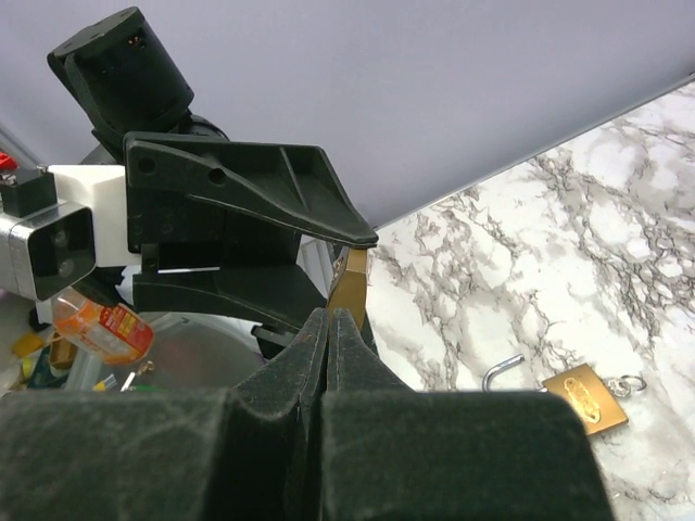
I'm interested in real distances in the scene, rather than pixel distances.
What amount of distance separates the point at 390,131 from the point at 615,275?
0.38m

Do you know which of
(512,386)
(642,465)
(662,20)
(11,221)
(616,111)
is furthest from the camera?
(616,111)

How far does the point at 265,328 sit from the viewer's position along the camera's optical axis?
47.9 centimetres

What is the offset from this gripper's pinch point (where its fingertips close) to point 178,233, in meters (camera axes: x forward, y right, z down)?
(0.087, -0.089, -0.036)

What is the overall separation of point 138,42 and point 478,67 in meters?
0.54

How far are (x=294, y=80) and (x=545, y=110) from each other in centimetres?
42.3

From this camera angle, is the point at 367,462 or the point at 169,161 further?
the point at 169,161

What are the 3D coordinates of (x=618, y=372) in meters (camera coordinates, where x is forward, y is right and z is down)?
(0.438, 0.278, 0.114)

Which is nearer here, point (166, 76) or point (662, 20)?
point (166, 76)

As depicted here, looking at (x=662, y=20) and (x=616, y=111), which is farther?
(x=616, y=111)

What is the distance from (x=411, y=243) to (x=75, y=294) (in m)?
0.56

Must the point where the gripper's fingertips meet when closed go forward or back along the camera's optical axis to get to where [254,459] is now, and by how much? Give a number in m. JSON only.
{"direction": "back", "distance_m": 0.105}

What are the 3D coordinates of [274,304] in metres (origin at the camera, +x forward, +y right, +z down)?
(0.238, -0.042, 0.023)

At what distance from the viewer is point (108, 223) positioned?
0.23 m

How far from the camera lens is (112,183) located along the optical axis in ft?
0.72

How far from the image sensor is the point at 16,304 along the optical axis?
94.15 inches

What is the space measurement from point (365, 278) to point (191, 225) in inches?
4.54

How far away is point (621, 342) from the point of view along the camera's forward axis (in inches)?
17.95

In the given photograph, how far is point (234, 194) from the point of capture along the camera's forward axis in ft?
0.67

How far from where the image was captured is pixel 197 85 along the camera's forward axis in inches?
23.15

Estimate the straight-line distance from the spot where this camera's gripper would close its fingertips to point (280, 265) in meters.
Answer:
0.13

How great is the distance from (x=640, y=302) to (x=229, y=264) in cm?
45.6

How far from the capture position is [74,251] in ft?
0.71

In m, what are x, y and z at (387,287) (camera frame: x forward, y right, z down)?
(0.652, 0.056, 0.037)

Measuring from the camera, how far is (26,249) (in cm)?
19.1

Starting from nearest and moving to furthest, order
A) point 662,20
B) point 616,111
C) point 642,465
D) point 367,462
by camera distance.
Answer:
1. point 367,462
2. point 642,465
3. point 662,20
4. point 616,111

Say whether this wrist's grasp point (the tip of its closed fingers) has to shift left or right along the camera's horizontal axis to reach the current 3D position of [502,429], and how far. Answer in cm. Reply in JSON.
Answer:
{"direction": "right", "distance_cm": 1.8}
